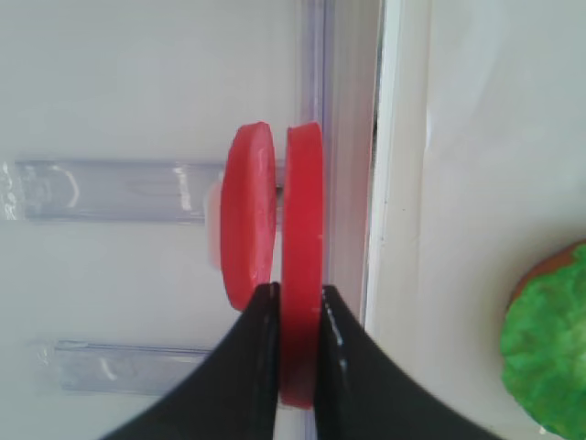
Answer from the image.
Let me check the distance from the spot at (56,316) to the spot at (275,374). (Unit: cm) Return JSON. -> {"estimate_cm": 23.0}
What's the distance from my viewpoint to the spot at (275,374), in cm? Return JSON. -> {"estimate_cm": 9.5}
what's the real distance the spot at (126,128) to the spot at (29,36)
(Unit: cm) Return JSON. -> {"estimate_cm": 6.3}
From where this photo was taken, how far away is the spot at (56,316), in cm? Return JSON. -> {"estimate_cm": 27.4}
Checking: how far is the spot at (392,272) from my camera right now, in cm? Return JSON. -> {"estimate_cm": 24.4}
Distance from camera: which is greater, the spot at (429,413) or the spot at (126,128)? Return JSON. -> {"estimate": "spot at (126,128)"}
